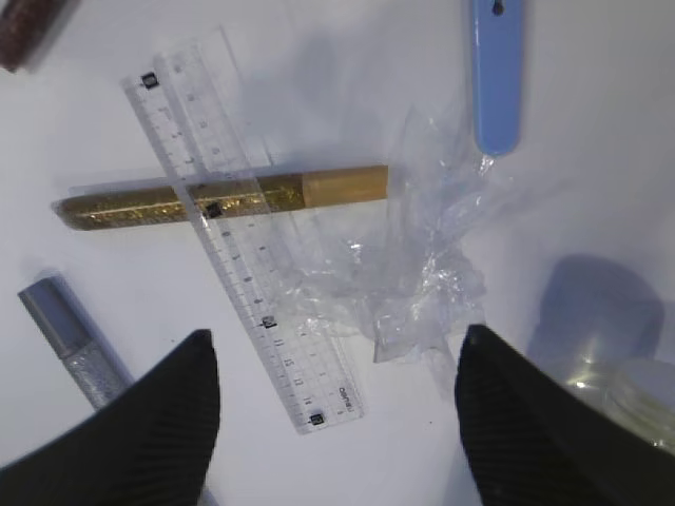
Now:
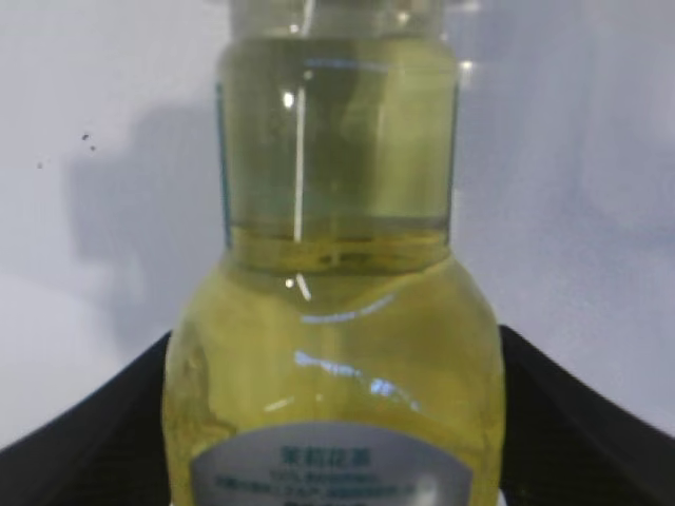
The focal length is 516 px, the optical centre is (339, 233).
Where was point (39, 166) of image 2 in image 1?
[435, 424]
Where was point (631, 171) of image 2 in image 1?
out of view
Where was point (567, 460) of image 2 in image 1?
on the gripper
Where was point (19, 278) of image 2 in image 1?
[396, 478]
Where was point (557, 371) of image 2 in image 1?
on the gripper
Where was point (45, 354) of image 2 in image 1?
out of view
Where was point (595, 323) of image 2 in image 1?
out of view
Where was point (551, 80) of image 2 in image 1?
out of view
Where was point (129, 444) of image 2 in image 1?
on the gripper
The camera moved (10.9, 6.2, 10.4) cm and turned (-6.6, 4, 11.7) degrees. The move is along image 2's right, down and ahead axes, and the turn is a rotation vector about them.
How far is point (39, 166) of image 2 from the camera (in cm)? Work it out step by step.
Same point in image 1: (435, 424)
Lens distortion: small
With the camera's turn undone = (435, 424) rotated by (6.6, -4, -11.7) degrees = (425, 339)
Parallax in x = 425 - 39 = 386 px
Pixels from centre = 425 - 339 = 86 px
Depth = (focal length * move right - pixels from centre * move ahead) / parallax = (516 * 10.9 - 86 * 10.4) / 386 = (5624.4 - 894.4) / 386 = 4730 / 386 = 12.3 cm
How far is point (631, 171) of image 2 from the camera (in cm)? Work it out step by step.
Same point in image 1: out of view, so can't triangulate
Depth ~ 12.7 cm
